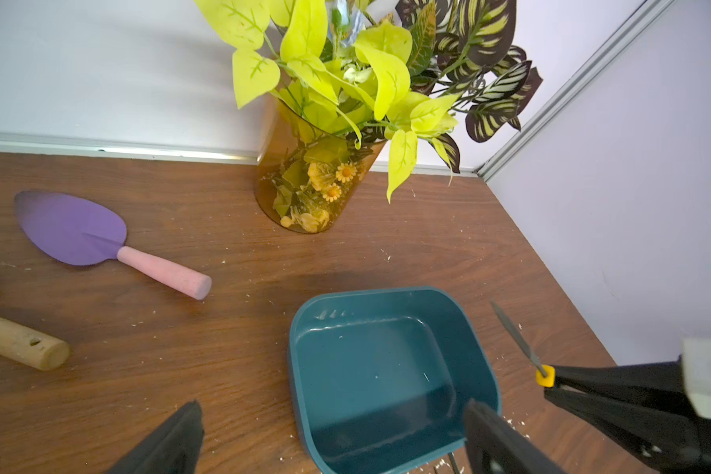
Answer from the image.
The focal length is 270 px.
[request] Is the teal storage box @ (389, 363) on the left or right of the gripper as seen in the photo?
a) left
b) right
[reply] b) right
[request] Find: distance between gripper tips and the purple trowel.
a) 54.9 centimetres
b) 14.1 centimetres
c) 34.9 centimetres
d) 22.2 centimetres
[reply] c) 34.9 centimetres
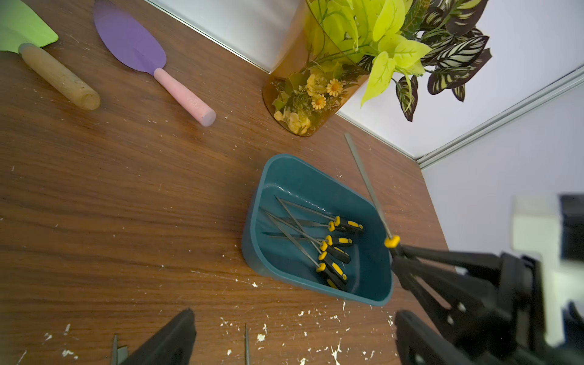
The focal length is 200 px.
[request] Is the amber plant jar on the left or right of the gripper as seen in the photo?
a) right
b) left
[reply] a) right
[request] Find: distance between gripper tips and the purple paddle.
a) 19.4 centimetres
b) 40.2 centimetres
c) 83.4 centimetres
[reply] b) 40.2 centimetres
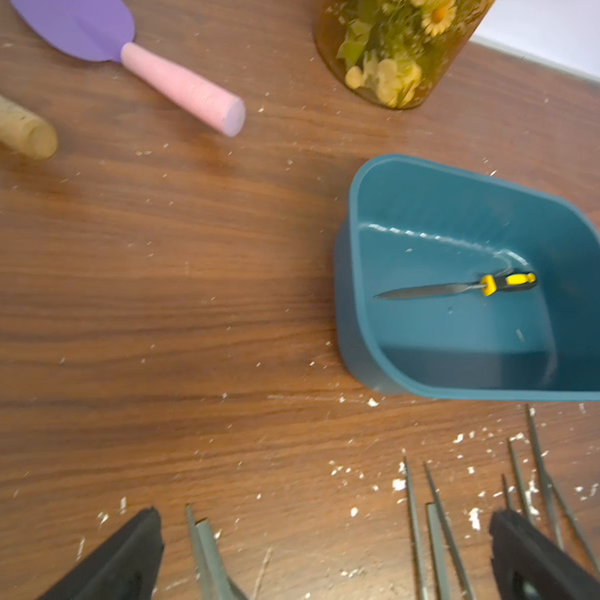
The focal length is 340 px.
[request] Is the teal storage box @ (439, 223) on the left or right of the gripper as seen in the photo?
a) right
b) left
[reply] a) right
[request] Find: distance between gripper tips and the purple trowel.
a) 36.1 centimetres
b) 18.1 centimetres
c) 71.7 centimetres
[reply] a) 36.1 centimetres
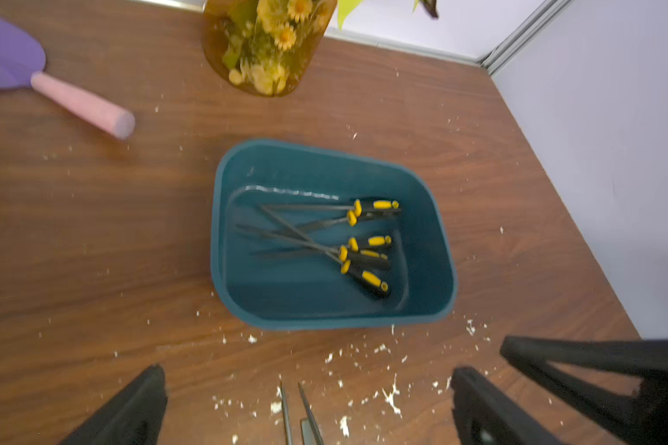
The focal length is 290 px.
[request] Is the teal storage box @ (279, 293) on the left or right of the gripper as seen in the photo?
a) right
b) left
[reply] b) left
